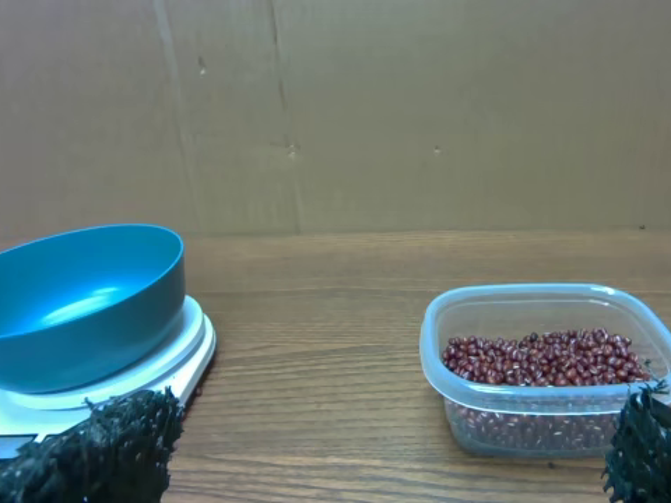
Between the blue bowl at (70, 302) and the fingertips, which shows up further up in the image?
In the image, the blue bowl at (70, 302) appears further up.
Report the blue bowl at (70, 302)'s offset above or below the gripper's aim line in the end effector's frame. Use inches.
Move the gripper 5.4 in down.
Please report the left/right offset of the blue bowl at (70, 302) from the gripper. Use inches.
My estimate is 11.5 in left.
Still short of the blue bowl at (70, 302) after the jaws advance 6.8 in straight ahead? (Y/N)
Y.
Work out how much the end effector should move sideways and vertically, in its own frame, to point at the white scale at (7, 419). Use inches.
Go 10.7 in left and 6.5 in down.
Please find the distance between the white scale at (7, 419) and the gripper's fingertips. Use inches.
Estimated at 14.1 in.
